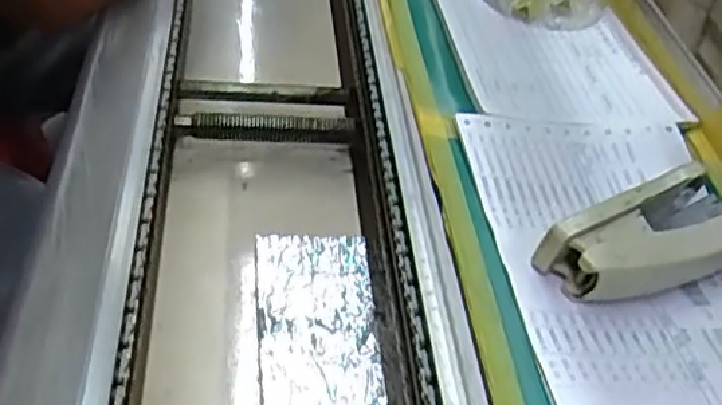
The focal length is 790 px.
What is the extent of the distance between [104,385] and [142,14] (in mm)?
280

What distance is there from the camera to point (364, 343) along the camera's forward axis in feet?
1.550

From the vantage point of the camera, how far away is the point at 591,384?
1.115ft

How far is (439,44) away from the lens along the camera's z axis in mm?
535

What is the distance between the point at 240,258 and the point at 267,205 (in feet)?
0.181

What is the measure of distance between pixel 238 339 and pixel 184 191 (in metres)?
0.142

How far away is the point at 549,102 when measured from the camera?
1.618ft

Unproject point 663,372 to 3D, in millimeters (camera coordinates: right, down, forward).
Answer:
(131, 74, 350)

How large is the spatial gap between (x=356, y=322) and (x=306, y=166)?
6.10 inches

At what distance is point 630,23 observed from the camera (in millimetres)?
579

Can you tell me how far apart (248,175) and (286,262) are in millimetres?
98

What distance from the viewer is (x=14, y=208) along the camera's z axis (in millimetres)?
601

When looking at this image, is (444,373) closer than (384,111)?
Yes

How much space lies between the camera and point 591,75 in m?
0.521

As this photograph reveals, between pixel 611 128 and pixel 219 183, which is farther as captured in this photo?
pixel 219 183

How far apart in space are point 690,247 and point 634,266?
0.126 ft

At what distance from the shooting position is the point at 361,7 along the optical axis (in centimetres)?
57.5

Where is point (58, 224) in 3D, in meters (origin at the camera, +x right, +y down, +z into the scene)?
(-0.143, 0.010, 0.368)

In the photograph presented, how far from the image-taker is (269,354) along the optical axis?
46.0cm

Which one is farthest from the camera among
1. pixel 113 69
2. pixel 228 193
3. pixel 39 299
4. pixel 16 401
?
pixel 228 193

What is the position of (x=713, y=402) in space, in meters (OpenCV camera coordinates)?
(0.148, 0.084, 0.340)

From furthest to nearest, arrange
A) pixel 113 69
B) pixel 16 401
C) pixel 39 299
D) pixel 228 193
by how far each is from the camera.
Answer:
pixel 228 193, pixel 113 69, pixel 39 299, pixel 16 401

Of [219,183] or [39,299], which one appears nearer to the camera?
[39,299]
